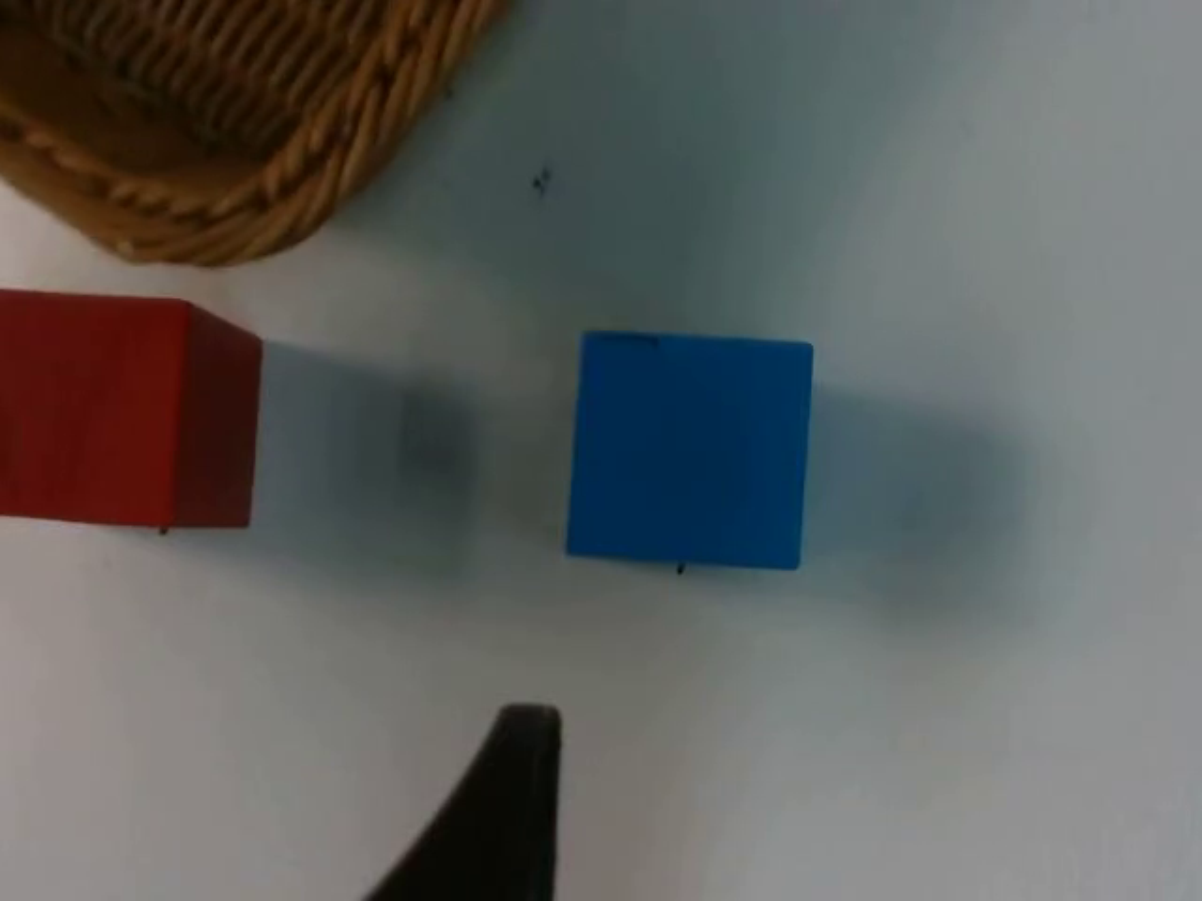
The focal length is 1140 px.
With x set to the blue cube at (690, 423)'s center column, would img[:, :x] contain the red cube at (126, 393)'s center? yes
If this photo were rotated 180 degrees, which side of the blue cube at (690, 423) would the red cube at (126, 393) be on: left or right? right
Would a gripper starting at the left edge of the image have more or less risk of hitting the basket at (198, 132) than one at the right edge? more
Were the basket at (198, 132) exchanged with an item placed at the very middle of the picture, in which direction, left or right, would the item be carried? left
